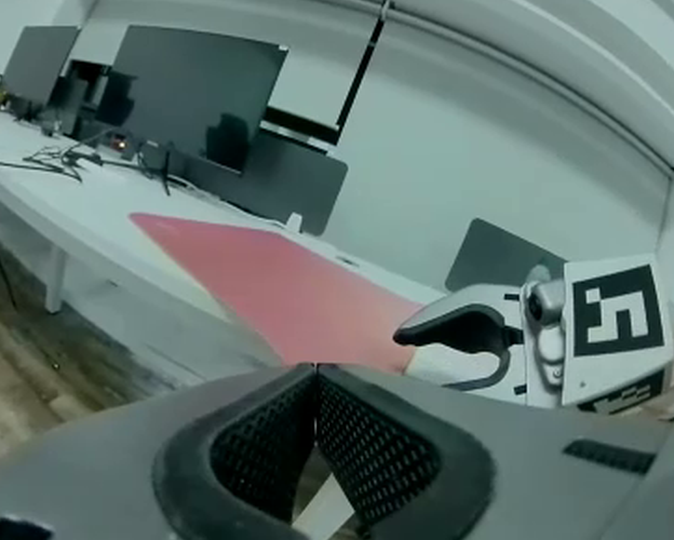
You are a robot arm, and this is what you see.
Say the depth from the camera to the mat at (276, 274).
41.7 centimetres.
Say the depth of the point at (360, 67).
97.1 centimetres.
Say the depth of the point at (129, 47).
58.6 centimetres.
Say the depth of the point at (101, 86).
108.9 centimetres.
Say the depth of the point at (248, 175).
80.4 centimetres.
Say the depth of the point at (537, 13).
69.3 centimetres.
